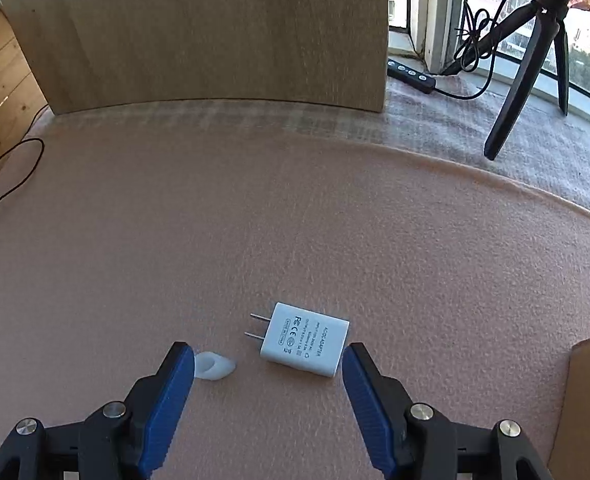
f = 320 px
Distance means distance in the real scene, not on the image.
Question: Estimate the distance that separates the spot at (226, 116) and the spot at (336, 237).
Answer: 18.8 cm.

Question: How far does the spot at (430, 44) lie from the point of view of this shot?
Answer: 29.6 cm.

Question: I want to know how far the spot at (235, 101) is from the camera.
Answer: 33.0 cm.

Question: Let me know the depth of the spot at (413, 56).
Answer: 33.1 cm.

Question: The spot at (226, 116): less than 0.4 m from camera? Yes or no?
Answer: Yes.

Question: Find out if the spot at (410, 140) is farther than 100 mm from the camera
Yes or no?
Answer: Yes.

